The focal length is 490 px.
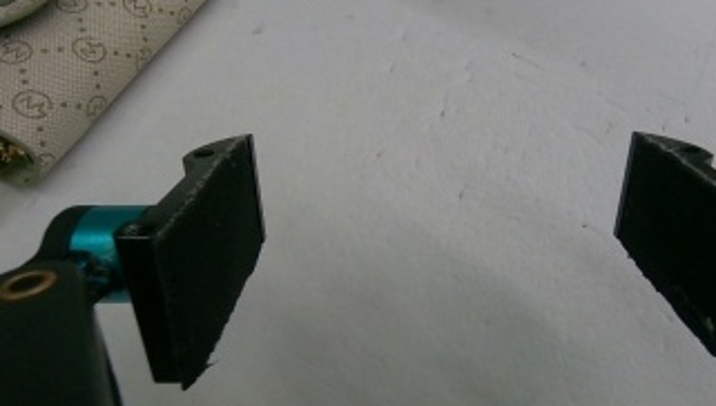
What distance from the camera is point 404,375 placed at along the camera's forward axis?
117mm

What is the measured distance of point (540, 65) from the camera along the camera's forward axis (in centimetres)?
17.6

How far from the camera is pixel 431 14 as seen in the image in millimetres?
192

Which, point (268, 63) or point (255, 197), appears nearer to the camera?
point (255, 197)

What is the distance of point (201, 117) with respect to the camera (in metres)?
0.164

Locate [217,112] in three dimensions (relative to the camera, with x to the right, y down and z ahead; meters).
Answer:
(-0.046, -0.030, 0.165)

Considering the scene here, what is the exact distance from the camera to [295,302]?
0.129m

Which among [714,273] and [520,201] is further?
[520,201]

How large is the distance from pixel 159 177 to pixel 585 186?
131 mm

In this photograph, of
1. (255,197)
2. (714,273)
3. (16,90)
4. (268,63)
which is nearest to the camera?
(714,273)

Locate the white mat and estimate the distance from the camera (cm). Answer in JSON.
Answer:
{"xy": [465, 123], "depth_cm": 16.1}

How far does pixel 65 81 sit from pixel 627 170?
0.153 metres

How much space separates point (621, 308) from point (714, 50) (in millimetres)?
129

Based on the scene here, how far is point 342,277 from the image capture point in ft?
0.432

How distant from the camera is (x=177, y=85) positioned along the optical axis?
0.565ft

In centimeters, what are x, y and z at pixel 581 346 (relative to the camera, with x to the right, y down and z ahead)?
(5.7, 3.7, 11.9)

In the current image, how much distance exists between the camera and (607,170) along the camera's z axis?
149mm

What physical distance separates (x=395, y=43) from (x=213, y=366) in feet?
0.420
